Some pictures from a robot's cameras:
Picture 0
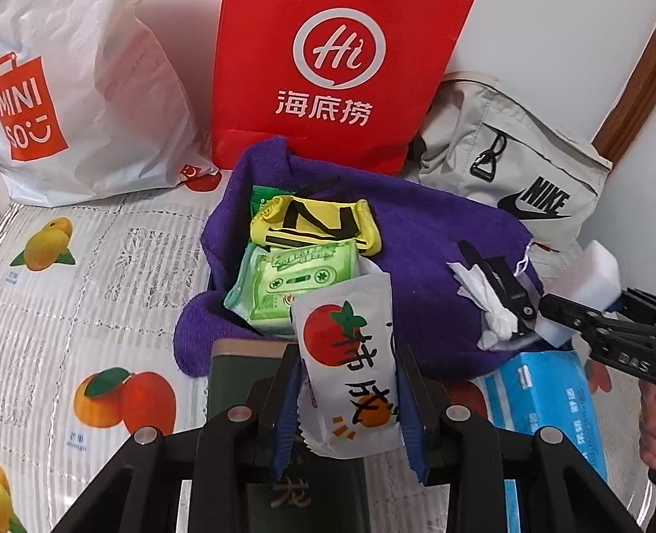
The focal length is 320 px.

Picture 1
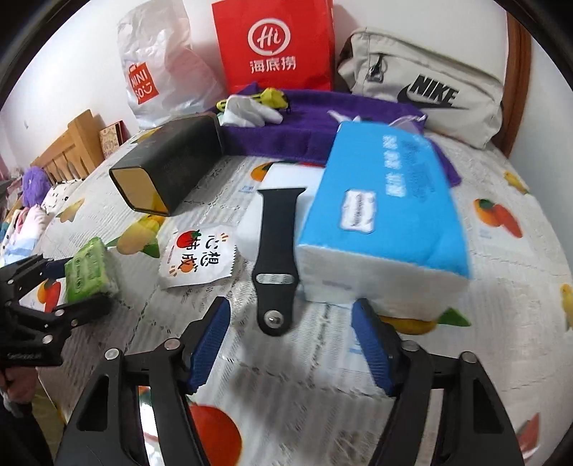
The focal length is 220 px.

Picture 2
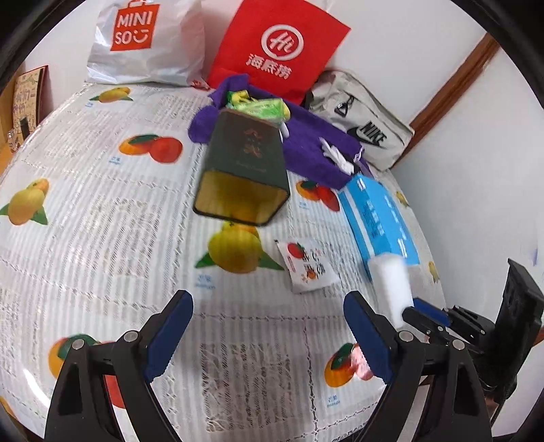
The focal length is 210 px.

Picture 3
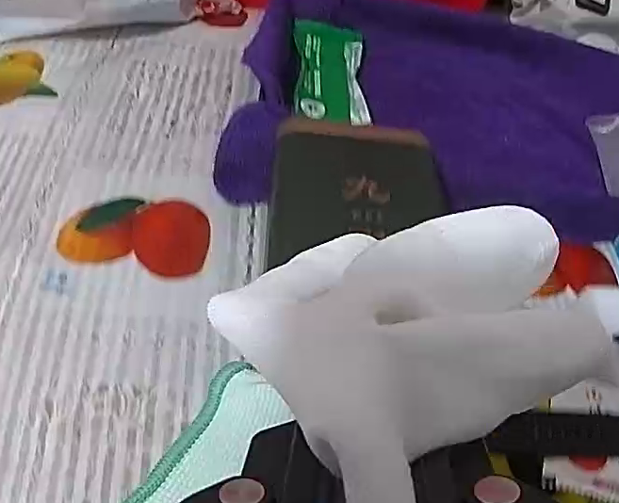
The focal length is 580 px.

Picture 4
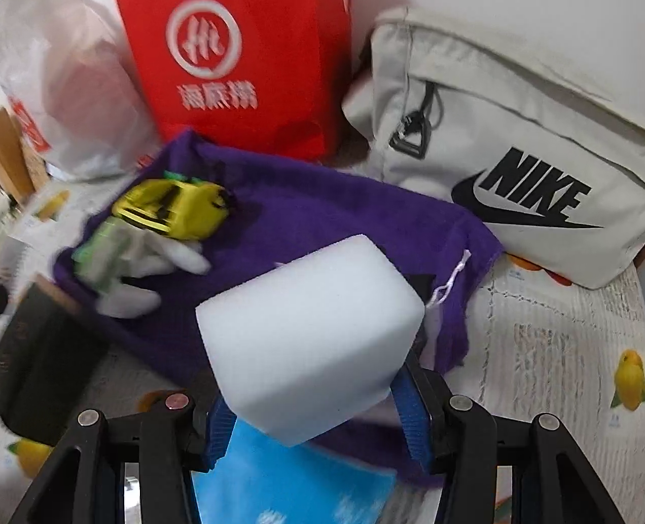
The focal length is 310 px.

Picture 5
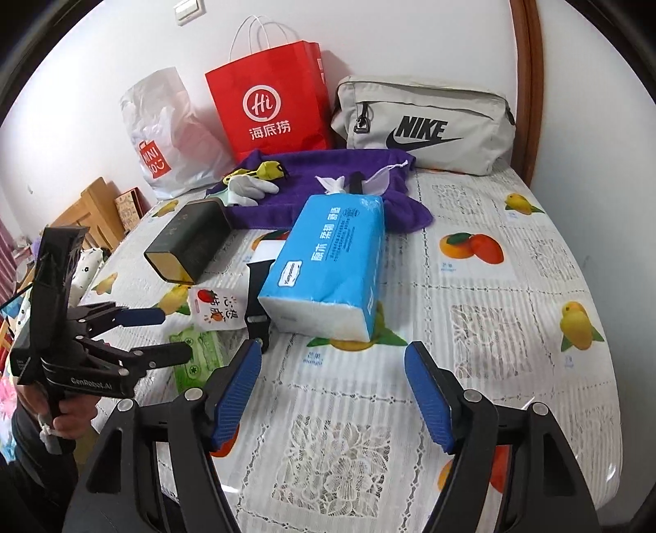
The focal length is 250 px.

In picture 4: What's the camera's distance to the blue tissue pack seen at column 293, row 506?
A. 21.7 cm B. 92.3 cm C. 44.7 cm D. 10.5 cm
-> D. 10.5 cm
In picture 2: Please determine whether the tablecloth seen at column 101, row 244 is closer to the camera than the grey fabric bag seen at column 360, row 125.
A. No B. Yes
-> B. Yes
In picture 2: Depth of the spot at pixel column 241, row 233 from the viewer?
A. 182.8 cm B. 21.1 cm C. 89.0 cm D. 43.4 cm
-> B. 21.1 cm
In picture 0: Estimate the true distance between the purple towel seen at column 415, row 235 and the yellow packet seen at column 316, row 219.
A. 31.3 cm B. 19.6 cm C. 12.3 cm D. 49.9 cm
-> C. 12.3 cm
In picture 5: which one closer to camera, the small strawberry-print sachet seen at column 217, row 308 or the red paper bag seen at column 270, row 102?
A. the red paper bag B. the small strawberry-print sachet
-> B. the small strawberry-print sachet
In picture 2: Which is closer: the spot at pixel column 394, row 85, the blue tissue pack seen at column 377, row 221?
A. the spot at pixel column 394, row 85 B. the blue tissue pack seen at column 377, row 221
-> B. the blue tissue pack seen at column 377, row 221
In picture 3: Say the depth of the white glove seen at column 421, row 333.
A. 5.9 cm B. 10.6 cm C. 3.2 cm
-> B. 10.6 cm
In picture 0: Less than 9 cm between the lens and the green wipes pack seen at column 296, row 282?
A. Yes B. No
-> B. No
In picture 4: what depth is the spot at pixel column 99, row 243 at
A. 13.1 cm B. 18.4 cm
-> B. 18.4 cm
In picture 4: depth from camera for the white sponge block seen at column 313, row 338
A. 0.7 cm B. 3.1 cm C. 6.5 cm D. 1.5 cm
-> C. 6.5 cm
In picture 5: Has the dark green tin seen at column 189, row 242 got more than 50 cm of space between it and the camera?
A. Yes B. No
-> B. No
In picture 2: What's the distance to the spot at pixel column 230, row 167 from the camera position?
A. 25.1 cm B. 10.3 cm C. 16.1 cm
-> C. 16.1 cm
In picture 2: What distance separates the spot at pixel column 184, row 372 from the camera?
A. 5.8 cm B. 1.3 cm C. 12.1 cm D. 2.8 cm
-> C. 12.1 cm
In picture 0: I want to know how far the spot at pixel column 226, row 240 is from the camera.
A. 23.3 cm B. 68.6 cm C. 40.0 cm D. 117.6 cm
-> A. 23.3 cm
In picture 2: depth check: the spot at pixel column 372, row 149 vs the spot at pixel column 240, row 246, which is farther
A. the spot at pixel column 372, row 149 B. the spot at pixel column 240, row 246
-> A. the spot at pixel column 372, row 149
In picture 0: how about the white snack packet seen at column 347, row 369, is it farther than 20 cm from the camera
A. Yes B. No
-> B. No
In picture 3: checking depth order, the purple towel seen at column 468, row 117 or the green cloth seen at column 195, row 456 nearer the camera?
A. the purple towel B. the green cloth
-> B. the green cloth
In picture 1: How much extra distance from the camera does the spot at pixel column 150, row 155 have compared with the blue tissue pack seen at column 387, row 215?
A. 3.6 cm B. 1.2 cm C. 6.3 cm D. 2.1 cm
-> C. 6.3 cm
